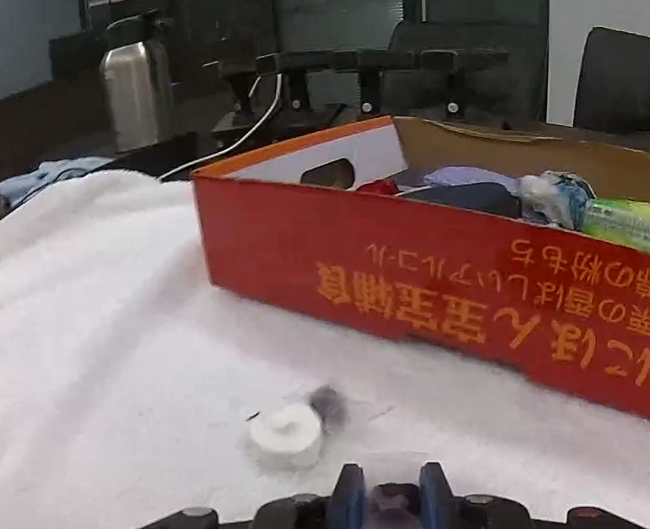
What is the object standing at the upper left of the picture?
A steel flask
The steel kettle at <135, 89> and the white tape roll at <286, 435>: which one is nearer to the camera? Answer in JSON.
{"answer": "white tape roll"}
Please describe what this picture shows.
A red cardboard box with upside-down Japanese writing and assorted items inside sits on a white cloth, with a small white roll in front of it, a gripper at the bottom edge, and a metal flask and black equipment in the background.
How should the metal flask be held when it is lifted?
Upright, by its handle
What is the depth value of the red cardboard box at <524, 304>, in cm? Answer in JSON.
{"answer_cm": 17.6}
